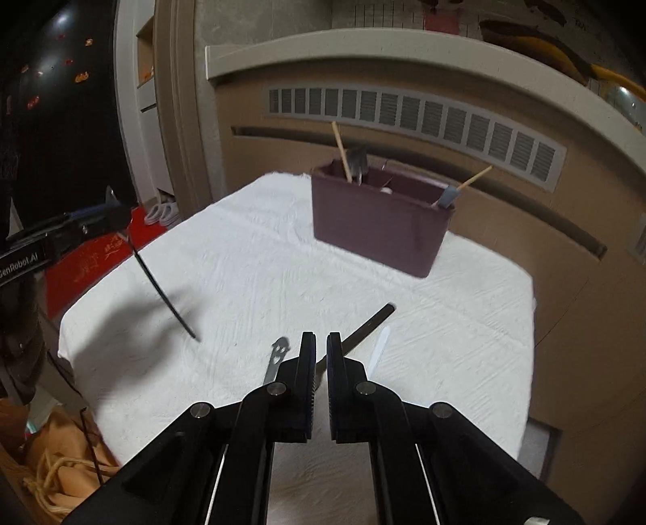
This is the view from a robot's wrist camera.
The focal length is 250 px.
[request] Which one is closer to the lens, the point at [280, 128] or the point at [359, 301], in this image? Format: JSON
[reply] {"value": "point at [359, 301]"}
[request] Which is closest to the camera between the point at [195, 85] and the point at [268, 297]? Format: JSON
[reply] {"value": "point at [268, 297]"}
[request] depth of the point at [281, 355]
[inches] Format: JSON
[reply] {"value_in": 8.6}
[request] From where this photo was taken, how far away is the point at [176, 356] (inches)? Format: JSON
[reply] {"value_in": 7.9}
